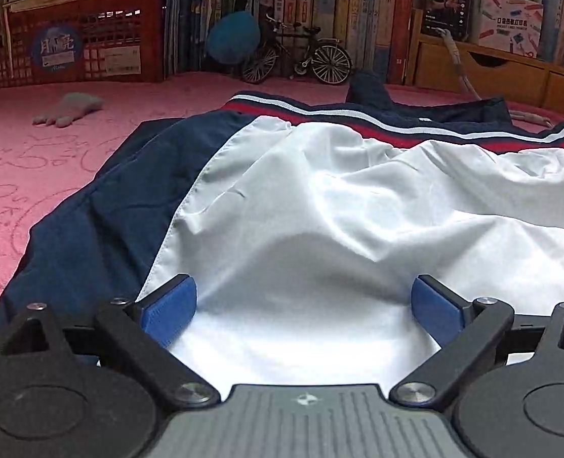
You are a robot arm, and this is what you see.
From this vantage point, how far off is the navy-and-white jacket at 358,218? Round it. 17 centimeters.
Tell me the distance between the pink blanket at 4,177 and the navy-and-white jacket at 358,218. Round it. 29 centimeters.
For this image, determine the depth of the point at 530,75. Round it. 48 centimeters.
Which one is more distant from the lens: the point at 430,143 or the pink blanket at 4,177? The pink blanket at 4,177.
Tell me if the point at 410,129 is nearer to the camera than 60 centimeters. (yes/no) Yes.
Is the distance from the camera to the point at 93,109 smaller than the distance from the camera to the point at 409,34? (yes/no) Yes.
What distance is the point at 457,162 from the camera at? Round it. 20 centimeters.
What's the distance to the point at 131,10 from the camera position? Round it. 44 centimeters.
